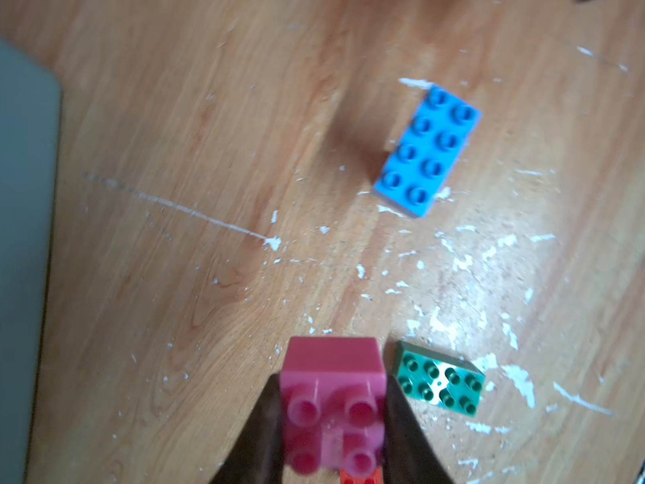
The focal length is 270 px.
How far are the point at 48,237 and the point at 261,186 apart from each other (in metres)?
0.18

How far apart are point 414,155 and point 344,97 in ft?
0.36

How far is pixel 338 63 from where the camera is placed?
225 millimetres

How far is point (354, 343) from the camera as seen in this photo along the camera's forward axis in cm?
9.9

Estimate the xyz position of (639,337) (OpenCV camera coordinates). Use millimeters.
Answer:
(261, 74, 218)

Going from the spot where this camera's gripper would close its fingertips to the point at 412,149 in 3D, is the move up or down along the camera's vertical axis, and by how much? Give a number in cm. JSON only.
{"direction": "up", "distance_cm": 9.5}

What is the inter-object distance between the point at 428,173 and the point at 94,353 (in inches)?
11.52

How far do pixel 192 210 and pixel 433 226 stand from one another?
20.3 cm

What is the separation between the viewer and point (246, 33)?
227 mm

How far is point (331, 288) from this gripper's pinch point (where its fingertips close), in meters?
0.13

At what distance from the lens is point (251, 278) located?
23.0cm

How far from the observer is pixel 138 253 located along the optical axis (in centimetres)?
23.4

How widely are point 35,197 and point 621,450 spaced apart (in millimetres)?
503

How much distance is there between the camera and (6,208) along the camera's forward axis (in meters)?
0.19

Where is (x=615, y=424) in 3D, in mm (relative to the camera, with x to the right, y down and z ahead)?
(240, 140, 220)

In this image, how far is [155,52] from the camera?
9.07 inches

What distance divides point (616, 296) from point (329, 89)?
0.29 metres

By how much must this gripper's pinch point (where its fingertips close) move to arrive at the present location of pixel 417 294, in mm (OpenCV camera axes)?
(77, -8, 128)

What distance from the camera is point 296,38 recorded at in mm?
226

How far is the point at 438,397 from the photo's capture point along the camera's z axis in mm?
207

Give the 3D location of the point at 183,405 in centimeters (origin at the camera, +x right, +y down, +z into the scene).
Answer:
(-11.6, 12.8, 23.4)

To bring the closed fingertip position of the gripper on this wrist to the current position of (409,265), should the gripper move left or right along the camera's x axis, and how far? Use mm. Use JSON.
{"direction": "right", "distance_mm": 71}
